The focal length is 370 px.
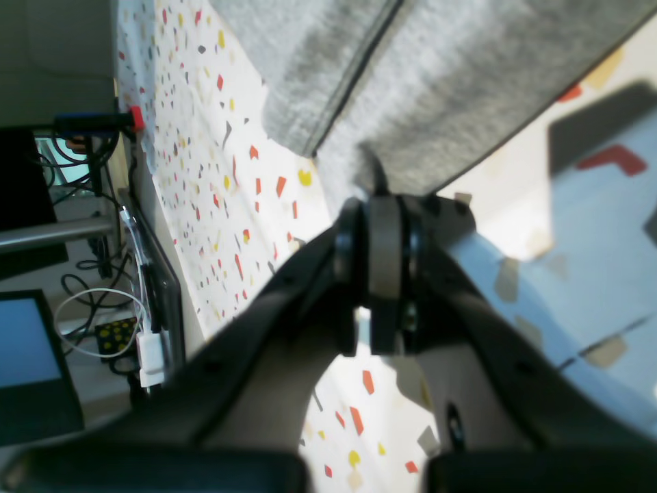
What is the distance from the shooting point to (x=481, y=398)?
0.062 meters

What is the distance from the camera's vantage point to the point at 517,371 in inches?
2.33

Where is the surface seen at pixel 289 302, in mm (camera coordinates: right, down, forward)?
(-8, 12, 80)

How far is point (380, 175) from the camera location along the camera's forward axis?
122mm

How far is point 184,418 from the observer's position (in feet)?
0.184

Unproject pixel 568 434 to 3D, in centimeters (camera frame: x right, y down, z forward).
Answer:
(3.4, 2.7, 4.8)

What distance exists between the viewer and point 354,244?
0.092m

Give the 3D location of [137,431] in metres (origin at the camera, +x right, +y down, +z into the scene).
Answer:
(-0.026, 0.025, 0.054)

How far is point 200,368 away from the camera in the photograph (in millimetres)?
65

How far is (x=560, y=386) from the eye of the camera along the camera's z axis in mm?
56

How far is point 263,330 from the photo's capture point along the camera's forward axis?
72mm

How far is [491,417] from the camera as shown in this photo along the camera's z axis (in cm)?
5.8
